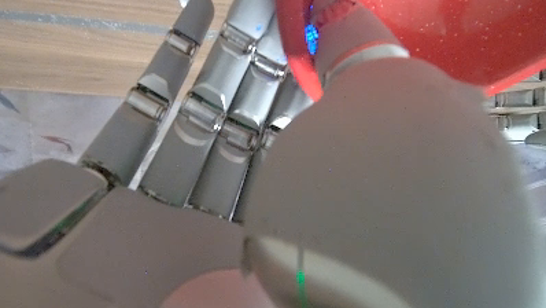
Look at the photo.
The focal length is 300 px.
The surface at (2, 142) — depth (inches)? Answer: 17.8 inches
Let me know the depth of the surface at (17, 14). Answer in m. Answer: 0.268 meters
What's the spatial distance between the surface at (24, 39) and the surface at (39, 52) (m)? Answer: 0.036 meters
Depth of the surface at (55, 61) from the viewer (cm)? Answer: 37.1 centimeters
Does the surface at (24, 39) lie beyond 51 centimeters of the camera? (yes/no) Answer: No
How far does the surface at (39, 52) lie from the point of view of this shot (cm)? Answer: 34.9 centimeters
